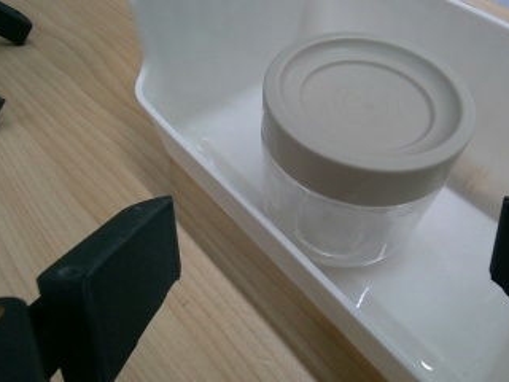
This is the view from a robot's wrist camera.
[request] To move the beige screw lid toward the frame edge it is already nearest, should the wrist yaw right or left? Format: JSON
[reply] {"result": "left"}
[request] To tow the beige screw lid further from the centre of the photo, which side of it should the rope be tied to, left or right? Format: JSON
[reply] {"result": "right"}
